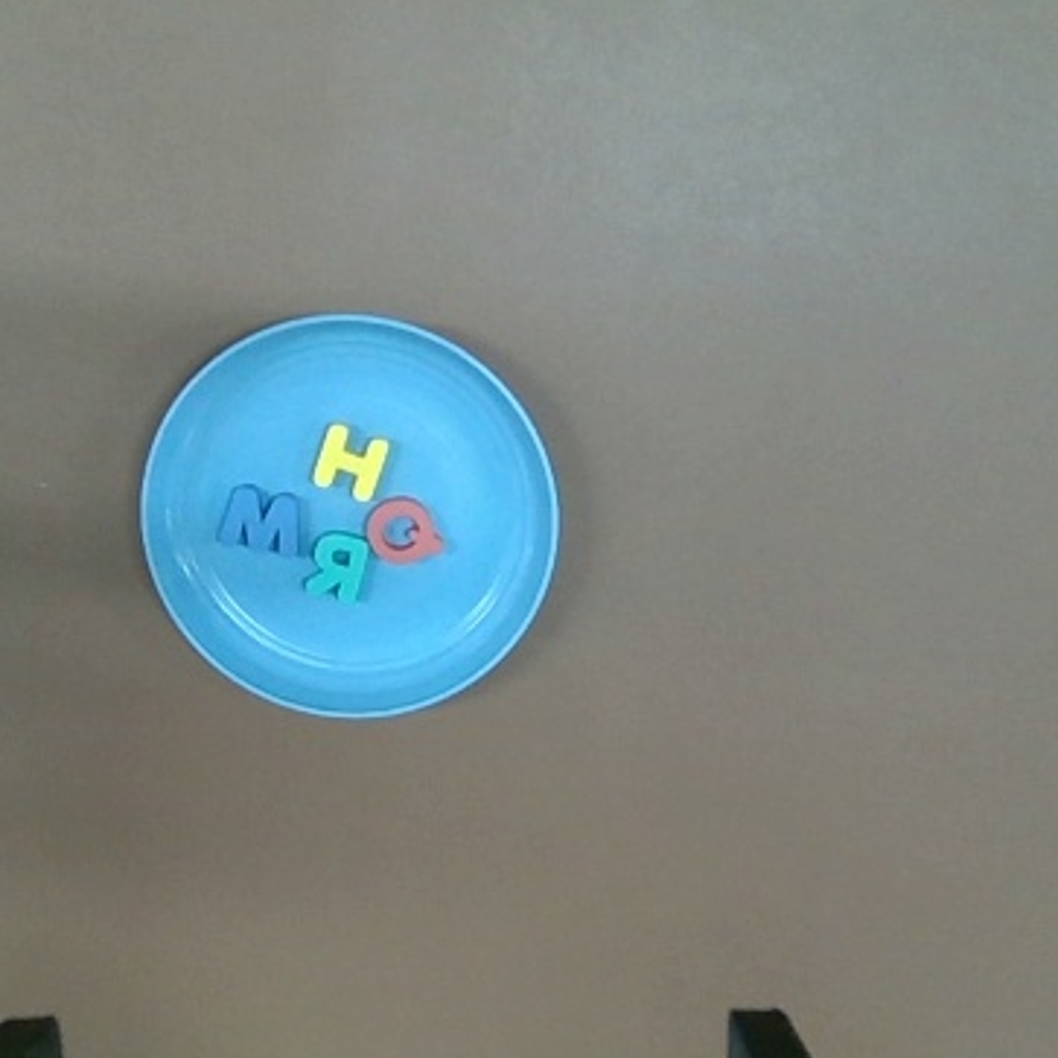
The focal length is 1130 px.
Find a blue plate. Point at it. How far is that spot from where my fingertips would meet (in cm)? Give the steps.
Where the fingertips would meet: at (398, 1027), depth ≈ 16.4 cm
Blue plate: at (345, 482), depth ≈ 54.6 cm
Forward = object depth − fingertip depth = 54.6 − 16.4 = 38.2 cm
Right of the fingertips ≈ -5.1 cm
Down from the fingertips ≈ -12.5 cm
Distance = √(forward² + right² + down²) = √(38.2² + (-5.1)² + (-12.5)²) = 40.5 cm
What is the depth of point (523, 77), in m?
0.492
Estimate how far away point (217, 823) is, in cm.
61.5
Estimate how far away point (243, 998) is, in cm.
65.2
